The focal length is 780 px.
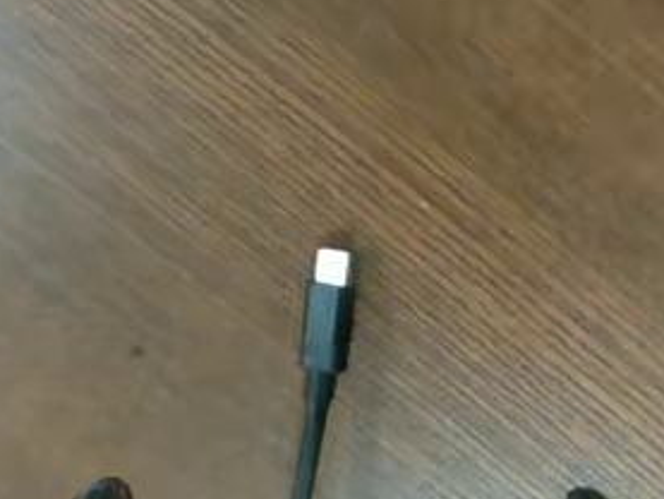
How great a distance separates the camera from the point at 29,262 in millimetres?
175

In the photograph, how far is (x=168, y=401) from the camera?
6.95 inches

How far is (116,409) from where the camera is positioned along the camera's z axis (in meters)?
0.179

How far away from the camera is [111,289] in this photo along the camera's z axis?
17.3cm

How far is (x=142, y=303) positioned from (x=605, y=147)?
0.103 meters

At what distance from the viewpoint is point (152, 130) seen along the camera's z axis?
16.5 centimetres

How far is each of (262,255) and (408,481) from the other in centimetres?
5.9

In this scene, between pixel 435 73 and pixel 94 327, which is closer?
pixel 435 73

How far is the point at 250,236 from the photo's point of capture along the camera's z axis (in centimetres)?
16.6

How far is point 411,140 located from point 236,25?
0.043 meters

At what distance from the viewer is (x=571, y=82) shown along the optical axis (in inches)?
5.93

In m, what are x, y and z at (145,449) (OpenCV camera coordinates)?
(-0.043, 0.046, 0.180)

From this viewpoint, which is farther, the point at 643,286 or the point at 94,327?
the point at 94,327

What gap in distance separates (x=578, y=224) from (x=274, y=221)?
2.45 inches

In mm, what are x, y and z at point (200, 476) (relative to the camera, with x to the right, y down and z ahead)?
(-30, 52, 179)

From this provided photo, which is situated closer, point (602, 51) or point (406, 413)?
point (602, 51)

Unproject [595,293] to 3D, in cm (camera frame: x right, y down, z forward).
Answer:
(5.4, 0.9, 15.7)

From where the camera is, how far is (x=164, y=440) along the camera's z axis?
17.9 centimetres

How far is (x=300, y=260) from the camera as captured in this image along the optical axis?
6.50 inches

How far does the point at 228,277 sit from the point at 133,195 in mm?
27
